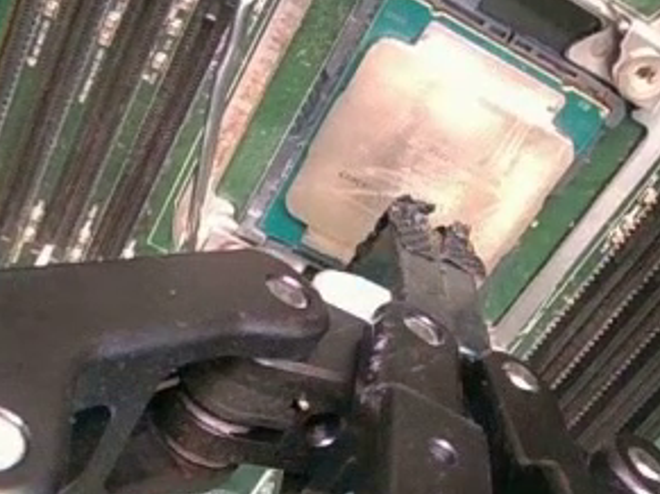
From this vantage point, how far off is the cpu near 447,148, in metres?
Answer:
0.164 metres.
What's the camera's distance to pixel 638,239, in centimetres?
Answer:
17.8 centimetres.
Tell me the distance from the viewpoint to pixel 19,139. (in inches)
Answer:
6.7 inches.
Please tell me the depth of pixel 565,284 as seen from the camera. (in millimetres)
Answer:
186 millimetres.
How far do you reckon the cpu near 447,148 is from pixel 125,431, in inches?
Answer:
3.5 inches.
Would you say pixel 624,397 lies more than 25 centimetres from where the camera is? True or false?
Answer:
False.
